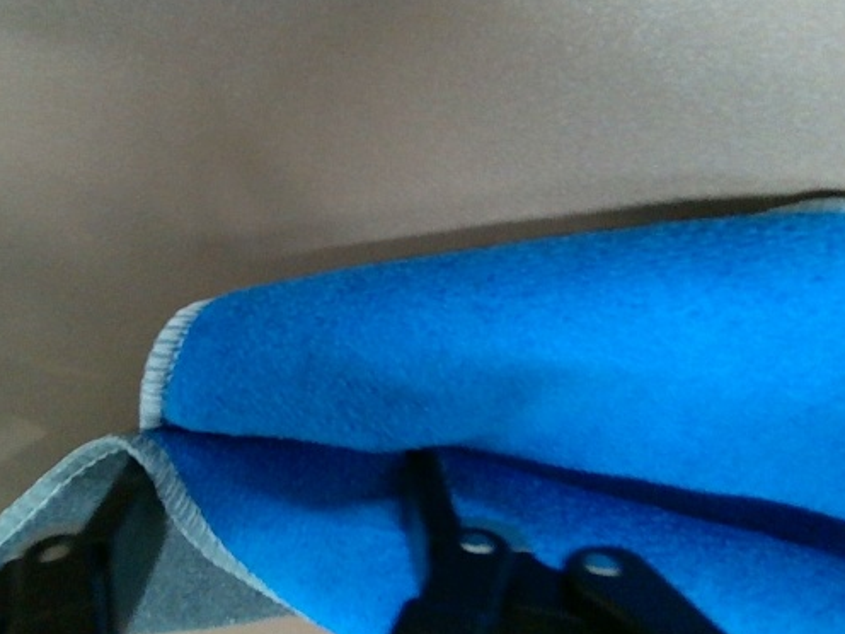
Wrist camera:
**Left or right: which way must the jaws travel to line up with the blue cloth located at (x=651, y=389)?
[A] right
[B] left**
[A]

